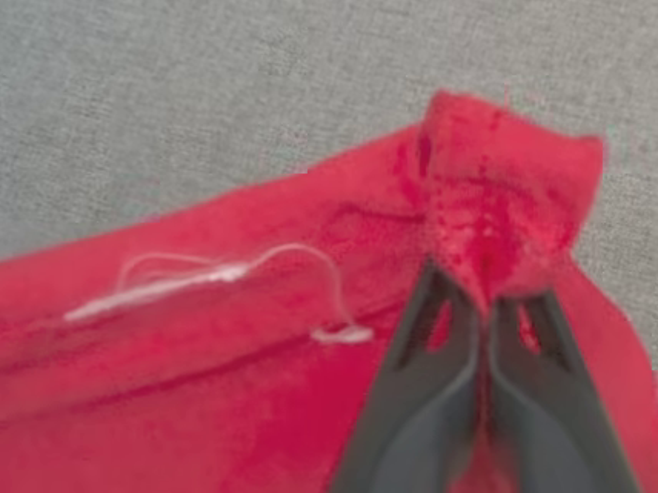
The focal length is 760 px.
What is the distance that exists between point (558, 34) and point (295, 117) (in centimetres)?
9.1

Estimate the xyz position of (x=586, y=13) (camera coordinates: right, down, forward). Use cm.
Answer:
(8.4, -7.6, 23.3)

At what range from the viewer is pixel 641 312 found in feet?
0.692

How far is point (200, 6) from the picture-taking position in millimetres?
271

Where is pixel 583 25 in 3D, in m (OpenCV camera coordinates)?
(0.082, -0.072, 0.232)

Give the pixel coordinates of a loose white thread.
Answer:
(191,271)

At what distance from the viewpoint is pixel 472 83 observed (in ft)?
0.773

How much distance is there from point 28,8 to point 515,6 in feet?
0.589

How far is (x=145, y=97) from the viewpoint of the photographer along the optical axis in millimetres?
270

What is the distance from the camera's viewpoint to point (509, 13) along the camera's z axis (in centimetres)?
24.0

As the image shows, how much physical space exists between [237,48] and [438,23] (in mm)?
70

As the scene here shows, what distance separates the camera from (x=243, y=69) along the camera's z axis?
261 millimetres

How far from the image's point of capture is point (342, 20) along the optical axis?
255 millimetres

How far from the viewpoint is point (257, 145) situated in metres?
0.254
